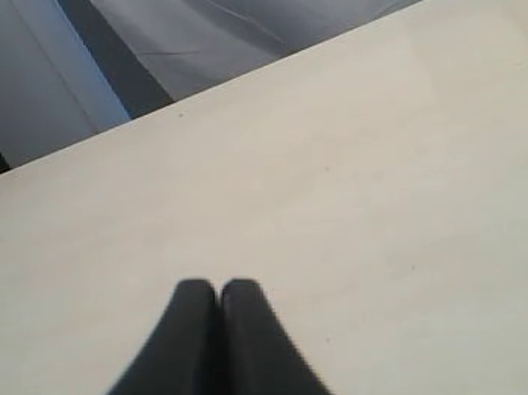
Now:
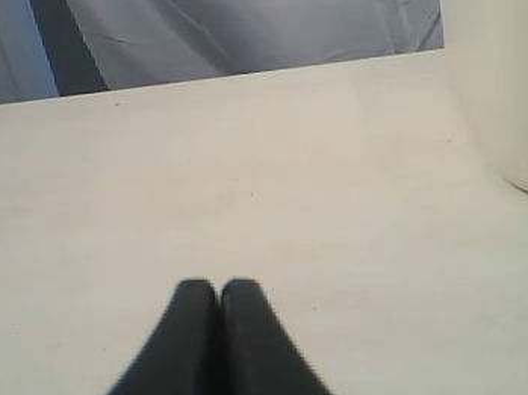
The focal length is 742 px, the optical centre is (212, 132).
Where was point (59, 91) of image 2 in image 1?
[130, 116]
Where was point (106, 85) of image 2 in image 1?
[171, 99]
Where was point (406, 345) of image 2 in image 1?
[514, 283]
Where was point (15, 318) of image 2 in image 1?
[128, 343]
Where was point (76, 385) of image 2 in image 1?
hidden
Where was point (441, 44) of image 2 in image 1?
out of view
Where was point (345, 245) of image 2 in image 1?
[431, 197]
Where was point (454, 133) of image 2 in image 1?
[521, 55]
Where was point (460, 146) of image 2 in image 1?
out of view
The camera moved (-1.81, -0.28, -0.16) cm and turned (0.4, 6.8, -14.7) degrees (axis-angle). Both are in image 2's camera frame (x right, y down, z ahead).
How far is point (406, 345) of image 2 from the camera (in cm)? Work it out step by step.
Match in image 1: (514, 283)
Lens distortion: small
Corrected for the turn = (514, 283) rotated by (-0.4, -6.8, 14.7) degrees = (371, 341)
Parallax in x = 371 − 406 = -35 px
Pixels from centre = 371 − 212 = 159 px
Depth = (focal length × move right − pixels from centre × move ahead) / parallax = (742 × (-1.81) − 159 × (-0.16)) / (-35) = (-1343.02 − (-25.44)) / (-35) = -1317.58 / (-35) = 37.6 cm
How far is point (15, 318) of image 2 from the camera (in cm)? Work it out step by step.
Match in image 1: (128, 343)
Lens distortion: small
Corrected for the turn = (128, 343) rotated by (-0.4, -6.8, 14.7) degrees = (-16, 313)
Parallax in x = -16 − 15 = -31 px
Pixels from centre = -16 − 212 = -228 px
Depth = (focal length × move right − pixels from centre × move ahead) / parallax = (742 × (-1.81) − (-228) × (-0.16)) / (-31) = (-1343.02 − 36.48) / (-31) = -1379.5 / (-31) = 44.5 cm
